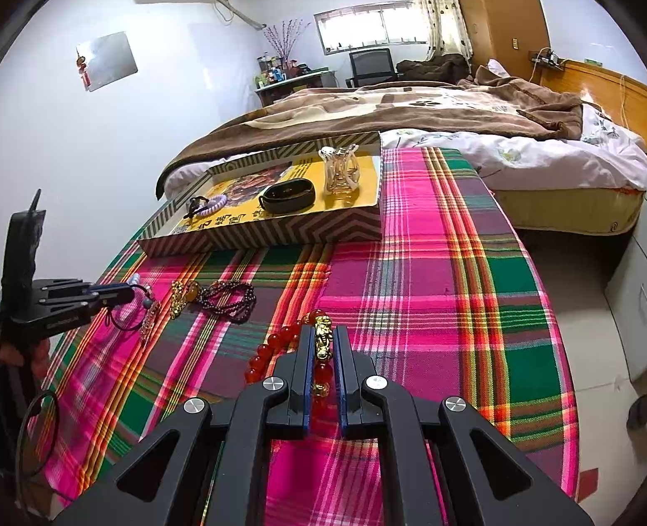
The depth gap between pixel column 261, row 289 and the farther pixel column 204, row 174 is 22.2 centimetres.
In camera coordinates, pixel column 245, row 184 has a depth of 39.4 centimetres.
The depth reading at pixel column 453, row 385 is 11.6 centimetres.
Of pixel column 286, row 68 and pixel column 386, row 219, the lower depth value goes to pixel column 386, row 219.
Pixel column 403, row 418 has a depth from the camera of 5.9 centimetres.
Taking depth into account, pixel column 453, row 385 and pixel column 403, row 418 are 7.8 centimetres apart.
